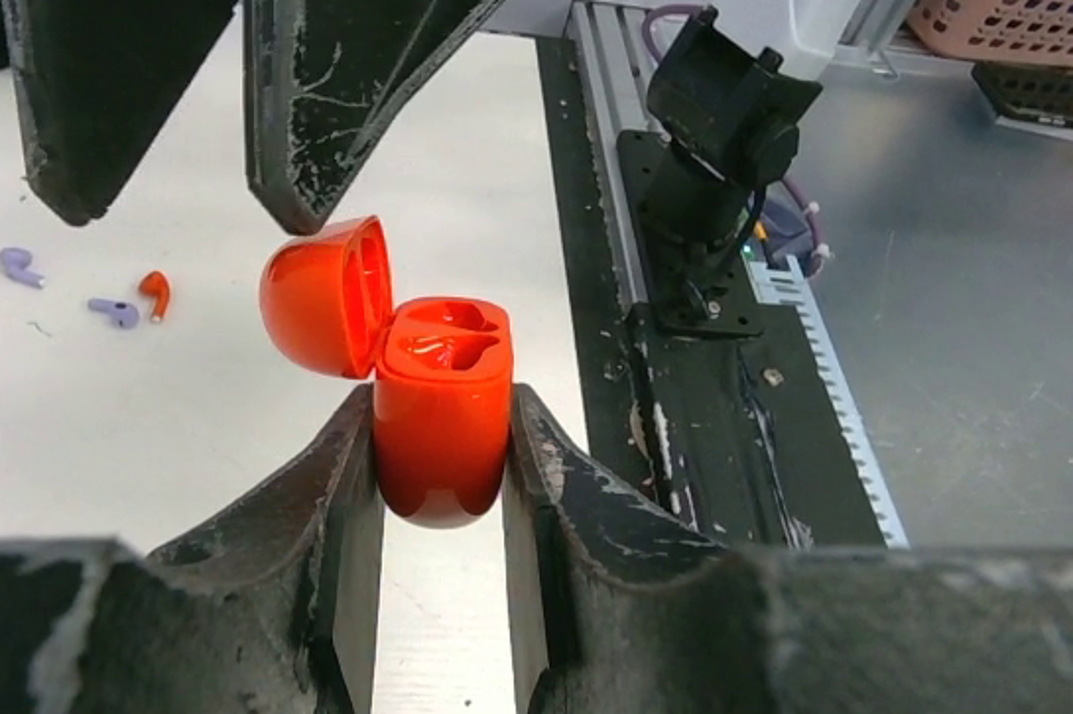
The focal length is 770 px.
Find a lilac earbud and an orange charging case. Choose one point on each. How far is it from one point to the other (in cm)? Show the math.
Lilac earbud: pixel (121, 311), depth ~ 42.5 cm
Orange charging case: pixel (436, 355), depth ~ 11.6 cm
Gap across the image ~ 18.2 cm
Depth gap = 42.5 - 11.6 = 30.9 cm
Total distance = sqrt(gap across the image**2 + depth gap**2) = sqrt(18.2**2 + 30.9**2) = 35.9 cm
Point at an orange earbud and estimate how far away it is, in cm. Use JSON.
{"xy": [152, 286], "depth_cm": 44.4}
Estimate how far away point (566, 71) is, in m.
0.690
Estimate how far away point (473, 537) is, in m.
0.380
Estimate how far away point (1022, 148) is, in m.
0.680
